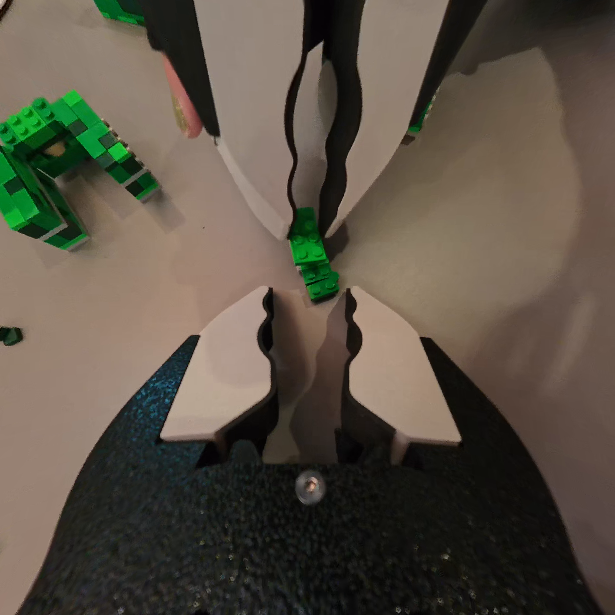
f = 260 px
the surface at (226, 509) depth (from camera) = 46 mm.
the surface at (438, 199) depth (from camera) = 158 mm.
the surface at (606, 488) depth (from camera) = 121 mm.
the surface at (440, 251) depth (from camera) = 151 mm.
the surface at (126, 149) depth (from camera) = 143 mm.
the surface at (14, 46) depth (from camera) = 200 mm.
